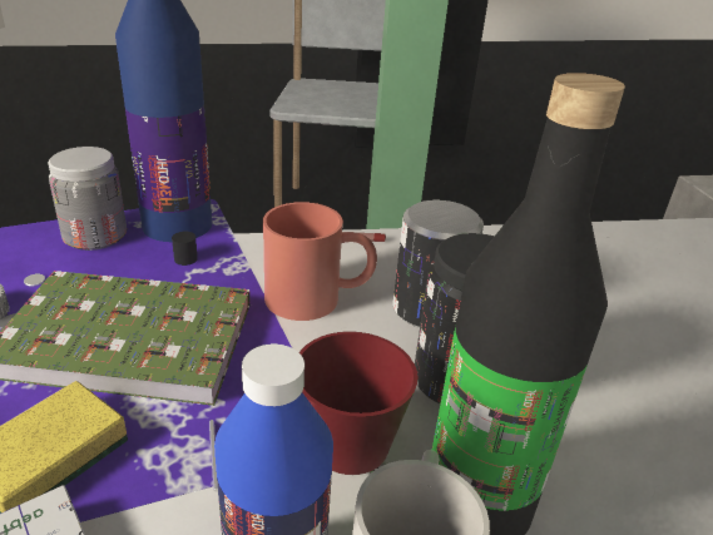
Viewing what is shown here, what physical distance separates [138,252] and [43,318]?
0.544ft

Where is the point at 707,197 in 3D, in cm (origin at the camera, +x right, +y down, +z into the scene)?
(112.8, -22.7, 213.4)

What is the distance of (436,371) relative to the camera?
517 mm

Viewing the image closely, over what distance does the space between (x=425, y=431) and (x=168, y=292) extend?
0.933 feet

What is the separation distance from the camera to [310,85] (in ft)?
7.620

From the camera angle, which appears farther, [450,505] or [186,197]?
[186,197]

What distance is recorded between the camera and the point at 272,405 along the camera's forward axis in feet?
0.955

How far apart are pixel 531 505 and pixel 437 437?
0.072 meters

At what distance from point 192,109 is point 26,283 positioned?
0.259 metres

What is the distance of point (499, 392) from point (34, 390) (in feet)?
1.280

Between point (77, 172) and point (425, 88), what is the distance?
1.435 m

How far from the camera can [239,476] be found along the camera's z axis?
0.992 feet

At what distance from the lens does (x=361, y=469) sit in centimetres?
46.4

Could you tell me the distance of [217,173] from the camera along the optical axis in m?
2.713

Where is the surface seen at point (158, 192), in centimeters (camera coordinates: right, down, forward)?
(-22.7, -8.7, 69.6)

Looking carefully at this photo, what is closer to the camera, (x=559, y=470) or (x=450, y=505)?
(x=450, y=505)

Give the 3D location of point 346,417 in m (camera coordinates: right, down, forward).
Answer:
(-0.007, 0.101, 0.417)

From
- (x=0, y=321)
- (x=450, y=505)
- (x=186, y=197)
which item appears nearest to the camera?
(x=450, y=505)

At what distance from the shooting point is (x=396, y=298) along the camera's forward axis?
630 mm

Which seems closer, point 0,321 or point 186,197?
point 0,321

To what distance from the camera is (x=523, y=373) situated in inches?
13.60

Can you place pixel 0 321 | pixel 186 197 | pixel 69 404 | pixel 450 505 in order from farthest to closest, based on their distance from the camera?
pixel 186 197, pixel 0 321, pixel 69 404, pixel 450 505

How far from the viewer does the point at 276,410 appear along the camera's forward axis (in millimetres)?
296
